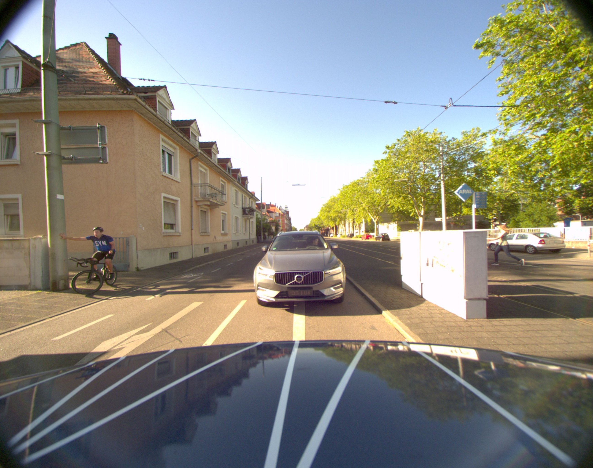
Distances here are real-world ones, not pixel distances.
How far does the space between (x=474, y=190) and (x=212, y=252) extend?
30480mm

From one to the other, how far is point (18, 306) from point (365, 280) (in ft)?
30.3

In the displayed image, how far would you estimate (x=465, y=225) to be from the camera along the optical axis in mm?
43440

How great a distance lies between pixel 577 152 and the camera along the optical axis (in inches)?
453

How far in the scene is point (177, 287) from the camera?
7.21m

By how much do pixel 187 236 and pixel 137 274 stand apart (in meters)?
4.76

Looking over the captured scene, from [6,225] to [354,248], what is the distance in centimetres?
2120

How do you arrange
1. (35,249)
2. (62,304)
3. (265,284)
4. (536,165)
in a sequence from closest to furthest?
(265,284) < (62,304) < (35,249) < (536,165)

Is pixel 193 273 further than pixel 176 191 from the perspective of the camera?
No

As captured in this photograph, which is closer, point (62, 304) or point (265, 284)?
point (265, 284)

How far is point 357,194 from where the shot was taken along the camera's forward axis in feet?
138

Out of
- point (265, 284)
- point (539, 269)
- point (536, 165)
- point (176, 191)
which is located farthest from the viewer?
point (536, 165)

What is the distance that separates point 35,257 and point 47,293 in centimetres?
108

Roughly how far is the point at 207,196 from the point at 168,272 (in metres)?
8.27

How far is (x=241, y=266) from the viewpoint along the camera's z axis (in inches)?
463

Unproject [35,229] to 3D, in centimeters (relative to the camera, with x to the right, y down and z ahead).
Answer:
(-1166, -32, 925)

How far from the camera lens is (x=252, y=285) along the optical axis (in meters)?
4.05

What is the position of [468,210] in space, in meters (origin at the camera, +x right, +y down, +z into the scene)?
(39.57, -6.08, 48.15)

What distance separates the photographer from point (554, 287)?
5413mm

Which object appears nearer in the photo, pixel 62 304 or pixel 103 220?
pixel 62 304

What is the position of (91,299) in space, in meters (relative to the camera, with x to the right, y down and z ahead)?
(-5.74, 1.77, 5.80)

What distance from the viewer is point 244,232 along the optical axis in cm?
2708

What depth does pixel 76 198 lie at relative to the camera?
9.18 m
